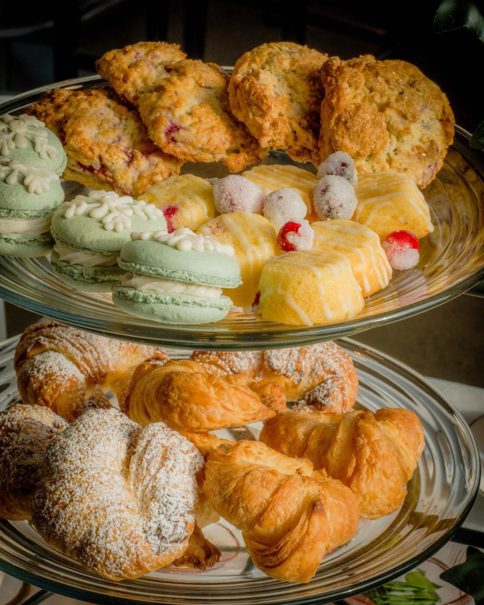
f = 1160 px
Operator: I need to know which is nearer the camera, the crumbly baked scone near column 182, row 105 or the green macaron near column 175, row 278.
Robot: green macaron
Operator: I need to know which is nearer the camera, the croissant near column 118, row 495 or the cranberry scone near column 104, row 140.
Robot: croissant
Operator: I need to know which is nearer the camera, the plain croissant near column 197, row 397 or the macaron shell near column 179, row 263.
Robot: macaron shell
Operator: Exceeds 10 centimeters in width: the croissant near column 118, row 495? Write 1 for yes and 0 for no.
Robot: 0
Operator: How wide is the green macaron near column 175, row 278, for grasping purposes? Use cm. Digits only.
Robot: 5
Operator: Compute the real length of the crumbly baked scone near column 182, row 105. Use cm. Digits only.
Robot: 9
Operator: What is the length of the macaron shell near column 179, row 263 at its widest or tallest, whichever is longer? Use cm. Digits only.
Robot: 4
